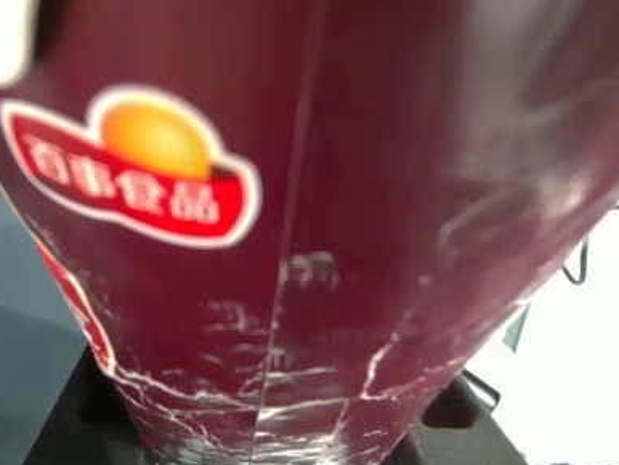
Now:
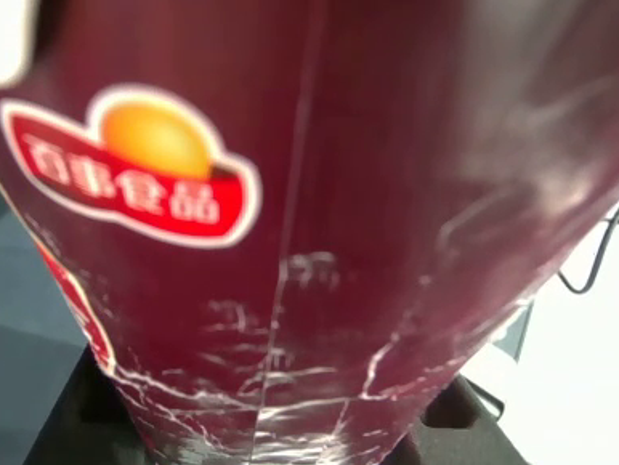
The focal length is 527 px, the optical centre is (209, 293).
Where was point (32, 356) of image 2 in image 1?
[28, 337]
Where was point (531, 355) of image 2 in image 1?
[528, 346]
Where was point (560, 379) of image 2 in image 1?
[553, 373]
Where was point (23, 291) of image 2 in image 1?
[20, 271]
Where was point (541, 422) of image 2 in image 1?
[532, 415]
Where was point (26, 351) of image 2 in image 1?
[22, 332]
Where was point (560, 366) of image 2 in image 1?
[554, 360]
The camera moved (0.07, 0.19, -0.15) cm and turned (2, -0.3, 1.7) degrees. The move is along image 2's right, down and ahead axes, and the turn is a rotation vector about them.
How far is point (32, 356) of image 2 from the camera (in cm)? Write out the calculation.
Same point in image 1: (28, 337)
Lens distortion: small
With the camera's turn undone = (28, 337) rotated by (-2, 0.3, -1.7) degrees = (32, 361)
Shift in y = 361 - 356 = 5 px, too small to triangulate
Depth ≈ 26.4 cm
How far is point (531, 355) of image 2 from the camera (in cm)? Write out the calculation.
Same point in image 1: (528, 346)
Lens distortion: small
With the camera's turn undone = (528, 346) rotated by (-2, 0.3, -1.7) degrees = (535, 355)
Shift in x = 535 - 531 = 4 px, too small to triangulate
Depth ≈ 48.8 cm
